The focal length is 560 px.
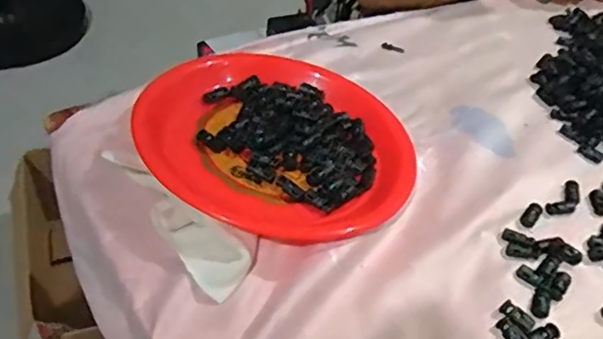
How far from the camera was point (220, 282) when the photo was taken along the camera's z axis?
424 mm

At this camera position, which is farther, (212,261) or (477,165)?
(477,165)

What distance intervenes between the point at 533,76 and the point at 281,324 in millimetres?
460

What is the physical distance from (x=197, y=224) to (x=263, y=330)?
110mm

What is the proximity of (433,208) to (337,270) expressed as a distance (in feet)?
0.406

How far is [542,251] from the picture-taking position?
0.487 m

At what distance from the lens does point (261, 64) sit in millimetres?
594

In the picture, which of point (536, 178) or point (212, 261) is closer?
point (212, 261)

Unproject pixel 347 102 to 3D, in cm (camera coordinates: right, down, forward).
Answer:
(4.8, -7.1, 58.7)

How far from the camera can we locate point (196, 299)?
1.379ft

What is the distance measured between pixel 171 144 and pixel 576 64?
0.481 m

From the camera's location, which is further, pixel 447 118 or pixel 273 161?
pixel 447 118

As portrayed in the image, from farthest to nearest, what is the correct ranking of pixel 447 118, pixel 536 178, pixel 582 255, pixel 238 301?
pixel 447 118 → pixel 536 178 → pixel 582 255 → pixel 238 301

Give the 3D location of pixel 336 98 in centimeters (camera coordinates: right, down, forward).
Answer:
(3.8, -7.6, 59.0)

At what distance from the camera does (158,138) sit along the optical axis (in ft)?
1.563

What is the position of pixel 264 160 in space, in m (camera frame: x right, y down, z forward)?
(-0.033, -0.008, 0.498)

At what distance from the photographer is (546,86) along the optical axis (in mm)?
651

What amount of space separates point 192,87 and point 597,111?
44.3cm

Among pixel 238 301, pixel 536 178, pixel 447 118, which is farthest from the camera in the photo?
pixel 447 118

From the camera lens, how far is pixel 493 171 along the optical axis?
1.810 ft

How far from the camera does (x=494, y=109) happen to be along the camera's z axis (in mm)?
632

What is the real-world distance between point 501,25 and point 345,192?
41.5 cm

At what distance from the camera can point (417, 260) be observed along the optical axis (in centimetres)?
46.7
